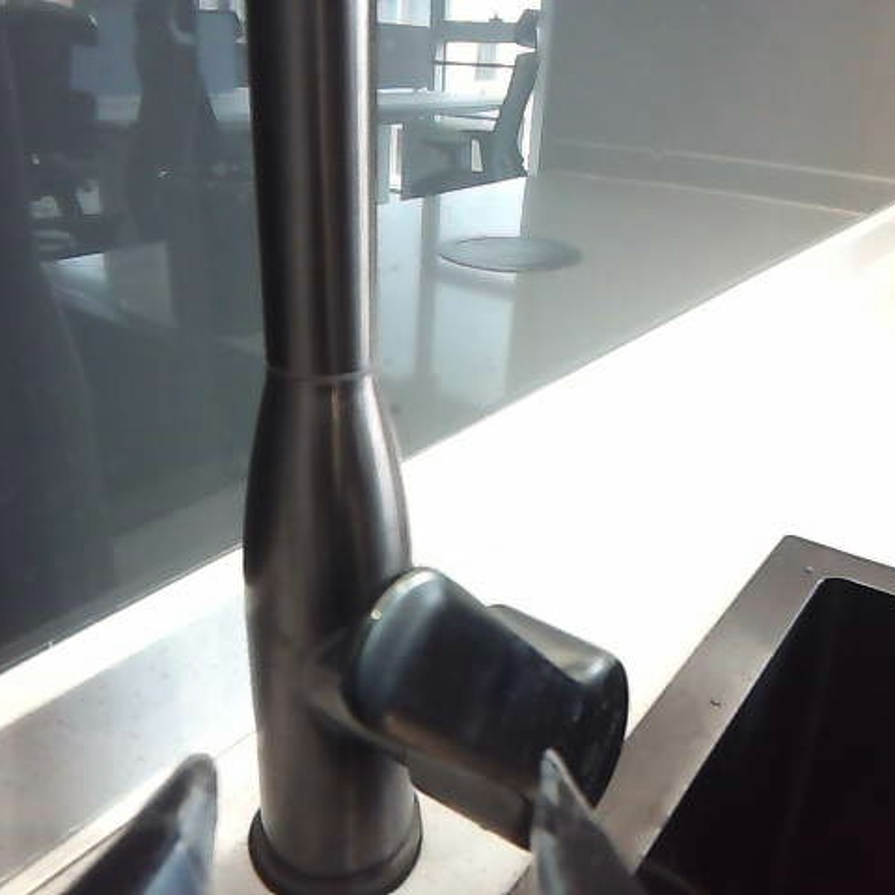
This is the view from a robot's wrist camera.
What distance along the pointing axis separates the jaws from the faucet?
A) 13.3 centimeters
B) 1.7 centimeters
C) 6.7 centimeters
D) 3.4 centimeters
B)
